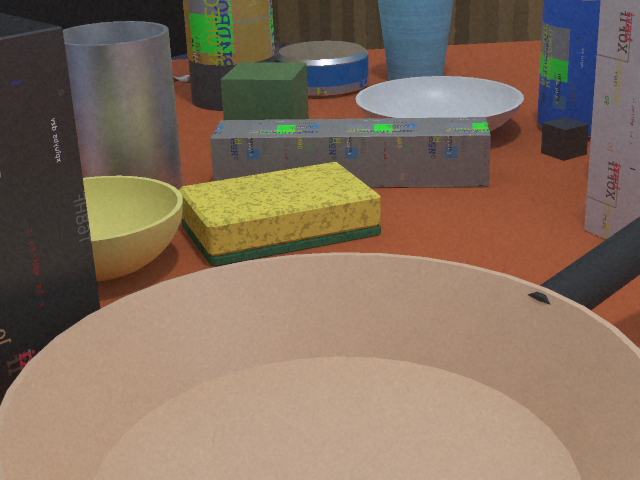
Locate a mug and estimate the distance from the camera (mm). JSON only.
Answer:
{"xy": [124, 100], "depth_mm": 640}

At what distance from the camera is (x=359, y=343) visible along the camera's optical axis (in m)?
0.473

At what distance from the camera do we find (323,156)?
682 millimetres

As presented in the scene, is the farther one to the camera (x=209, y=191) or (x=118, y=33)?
(x=118, y=33)

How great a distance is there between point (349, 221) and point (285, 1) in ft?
12.758

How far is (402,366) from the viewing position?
0.463m

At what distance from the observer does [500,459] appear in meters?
0.395

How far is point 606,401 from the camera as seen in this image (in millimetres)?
390

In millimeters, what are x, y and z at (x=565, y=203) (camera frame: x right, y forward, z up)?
(157, 651, 23)

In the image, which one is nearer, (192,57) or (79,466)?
(79,466)

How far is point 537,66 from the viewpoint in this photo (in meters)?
0.981

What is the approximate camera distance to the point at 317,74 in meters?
0.889

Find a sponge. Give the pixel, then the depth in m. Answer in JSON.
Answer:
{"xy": [278, 212], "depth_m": 0.584}

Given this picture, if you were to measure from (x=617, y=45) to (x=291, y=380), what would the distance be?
0.855 feet

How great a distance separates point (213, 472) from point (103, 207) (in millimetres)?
267

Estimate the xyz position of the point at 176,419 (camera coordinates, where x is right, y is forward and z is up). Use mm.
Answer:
(-61, 430, -76)

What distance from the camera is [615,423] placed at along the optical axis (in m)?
0.378

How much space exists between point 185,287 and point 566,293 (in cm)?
16.8

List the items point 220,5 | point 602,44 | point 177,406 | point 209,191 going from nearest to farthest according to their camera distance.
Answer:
point 177,406 < point 602,44 < point 209,191 < point 220,5
